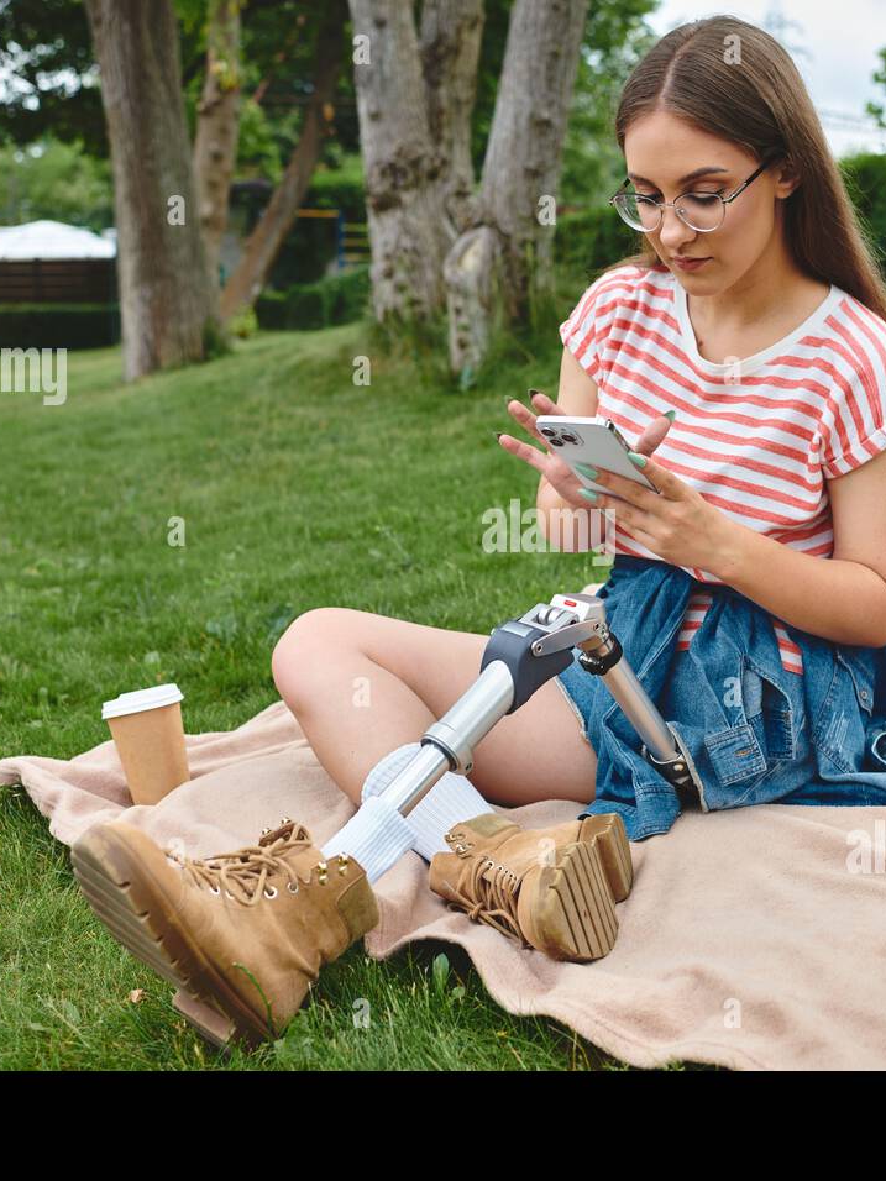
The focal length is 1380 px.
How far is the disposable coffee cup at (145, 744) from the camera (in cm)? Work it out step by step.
Opposite edges: (122, 693), (160, 801)
Actual span ≈ 25.1 cm
Span in pixels = √((160 - 122)² + (801 - 693)²) = 114 px
Distance = focal length × actual span / span in pixels = 1380 × 25.1 / 114 = 303.8 cm
